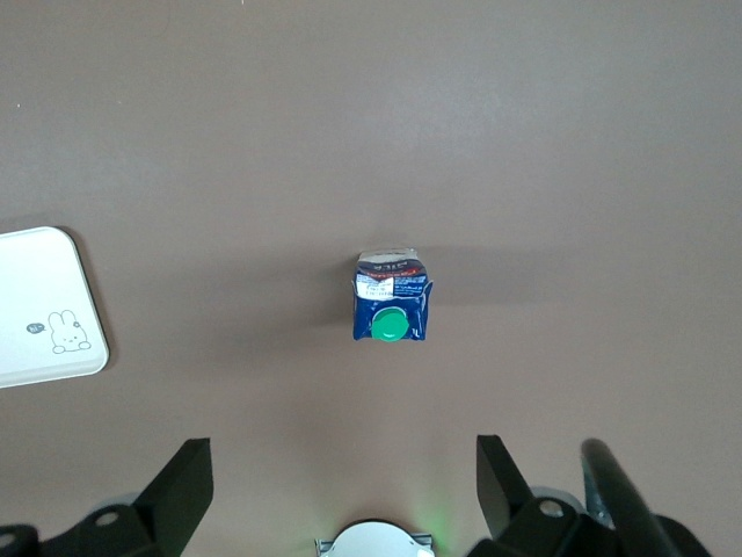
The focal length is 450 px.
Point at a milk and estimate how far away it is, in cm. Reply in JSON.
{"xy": [391, 305], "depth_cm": 41.0}
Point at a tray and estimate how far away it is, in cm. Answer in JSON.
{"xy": [45, 308], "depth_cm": 64.2}
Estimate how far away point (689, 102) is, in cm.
54.4
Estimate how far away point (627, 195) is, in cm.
57.3
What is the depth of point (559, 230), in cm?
58.8
